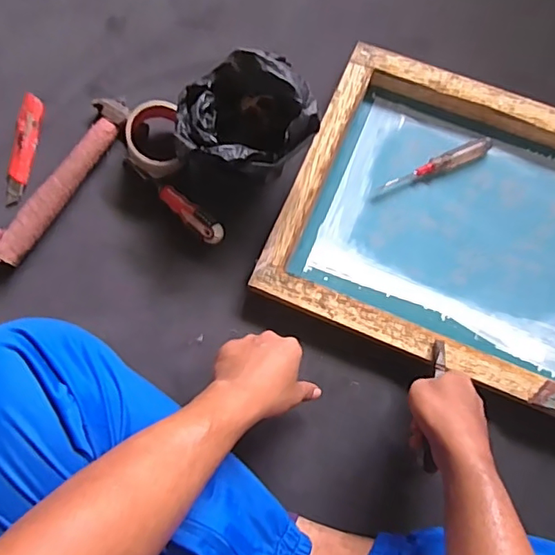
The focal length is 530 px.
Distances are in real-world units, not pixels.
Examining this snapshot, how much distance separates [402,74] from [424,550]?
58.1 cm

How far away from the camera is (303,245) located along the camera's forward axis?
2.292ft

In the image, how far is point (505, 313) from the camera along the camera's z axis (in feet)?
2.190

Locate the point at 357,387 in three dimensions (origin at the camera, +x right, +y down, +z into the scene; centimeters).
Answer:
(9.9, 13.7, 65.4)

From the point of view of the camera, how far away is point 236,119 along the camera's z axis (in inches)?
27.72

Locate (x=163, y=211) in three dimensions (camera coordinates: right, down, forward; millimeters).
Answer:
(-152, -88, 704)

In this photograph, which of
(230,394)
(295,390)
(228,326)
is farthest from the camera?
(228,326)

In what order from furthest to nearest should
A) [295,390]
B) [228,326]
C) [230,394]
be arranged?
[228,326] > [295,390] > [230,394]

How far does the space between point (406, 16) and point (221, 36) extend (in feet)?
0.892

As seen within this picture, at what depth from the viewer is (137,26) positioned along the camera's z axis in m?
0.767

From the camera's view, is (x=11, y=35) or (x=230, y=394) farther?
(x=11, y=35)

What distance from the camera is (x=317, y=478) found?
0.622 meters

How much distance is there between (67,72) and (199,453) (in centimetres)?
57.7

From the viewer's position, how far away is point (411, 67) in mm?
712

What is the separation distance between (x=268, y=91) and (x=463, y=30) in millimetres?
330

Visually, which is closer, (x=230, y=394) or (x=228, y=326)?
(x=230, y=394)

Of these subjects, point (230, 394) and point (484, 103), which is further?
point (484, 103)

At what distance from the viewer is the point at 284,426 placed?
25.27 inches

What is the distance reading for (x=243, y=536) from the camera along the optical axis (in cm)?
50.3

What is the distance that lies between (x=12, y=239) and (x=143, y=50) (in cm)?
32.8

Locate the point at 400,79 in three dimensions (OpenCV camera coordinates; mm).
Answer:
(167, -268, 714)

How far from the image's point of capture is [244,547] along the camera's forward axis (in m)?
0.499

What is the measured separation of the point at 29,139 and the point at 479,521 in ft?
2.304
